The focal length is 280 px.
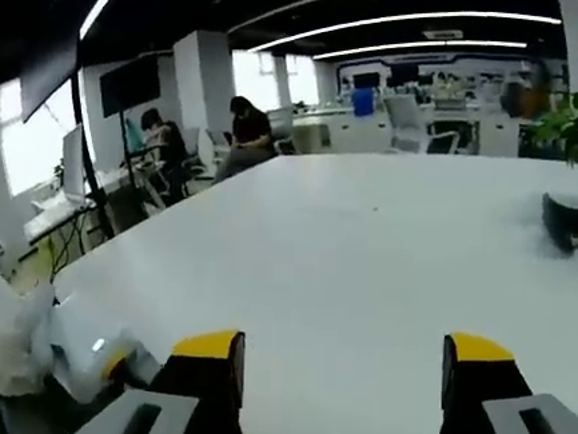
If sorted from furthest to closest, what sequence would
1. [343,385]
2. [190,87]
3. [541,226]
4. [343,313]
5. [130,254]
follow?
1. [190,87]
2. [130,254]
3. [541,226]
4. [343,313]
5. [343,385]

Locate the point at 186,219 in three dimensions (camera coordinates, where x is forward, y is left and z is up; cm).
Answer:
(77.7, 29.8, -1.1)

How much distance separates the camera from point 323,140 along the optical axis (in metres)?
2.956

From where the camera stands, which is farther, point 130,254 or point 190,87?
point 190,87

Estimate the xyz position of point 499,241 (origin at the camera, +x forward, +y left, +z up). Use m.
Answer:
(0.393, -0.366, -0.049)

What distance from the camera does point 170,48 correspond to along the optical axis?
3595 millimetres

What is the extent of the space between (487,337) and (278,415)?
241 mm

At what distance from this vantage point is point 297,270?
1.505 feet

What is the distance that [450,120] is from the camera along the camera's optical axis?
2151 millimetres

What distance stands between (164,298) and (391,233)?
0.429m

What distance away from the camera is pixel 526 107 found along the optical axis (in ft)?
6.280

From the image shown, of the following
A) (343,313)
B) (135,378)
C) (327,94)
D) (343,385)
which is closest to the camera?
(135,378)

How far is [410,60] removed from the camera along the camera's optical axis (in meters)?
3.934

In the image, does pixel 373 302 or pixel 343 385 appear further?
pixel 373 302

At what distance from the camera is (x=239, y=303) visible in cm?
40.2

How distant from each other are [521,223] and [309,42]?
513.2 cm

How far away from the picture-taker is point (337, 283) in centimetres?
40.4

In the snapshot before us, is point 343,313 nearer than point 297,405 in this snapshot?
No

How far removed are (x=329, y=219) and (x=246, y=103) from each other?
220.1 cm

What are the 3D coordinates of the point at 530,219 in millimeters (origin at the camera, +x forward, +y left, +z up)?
(419, -487, -14)

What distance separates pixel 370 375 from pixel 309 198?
562 mm

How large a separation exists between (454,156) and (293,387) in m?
1.003

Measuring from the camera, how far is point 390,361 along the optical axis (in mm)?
257
